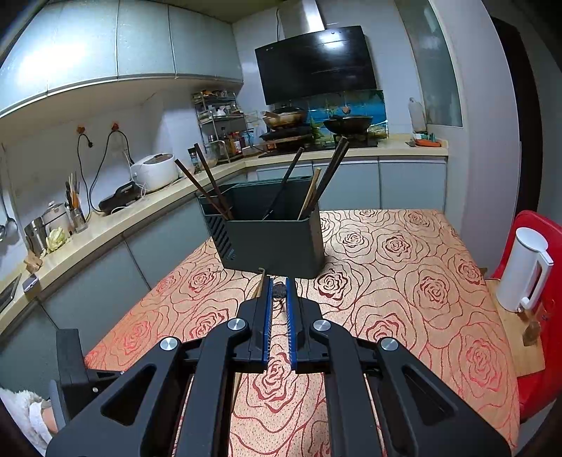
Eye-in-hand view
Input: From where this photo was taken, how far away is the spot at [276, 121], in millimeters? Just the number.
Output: 1280
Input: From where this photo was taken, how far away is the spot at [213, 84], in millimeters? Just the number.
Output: 1329
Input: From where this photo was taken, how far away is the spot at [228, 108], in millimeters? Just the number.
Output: 1507
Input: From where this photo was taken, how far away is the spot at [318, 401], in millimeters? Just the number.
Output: 174
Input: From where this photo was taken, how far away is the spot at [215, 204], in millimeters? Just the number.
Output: 362
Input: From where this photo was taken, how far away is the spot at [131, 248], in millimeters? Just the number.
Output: 683
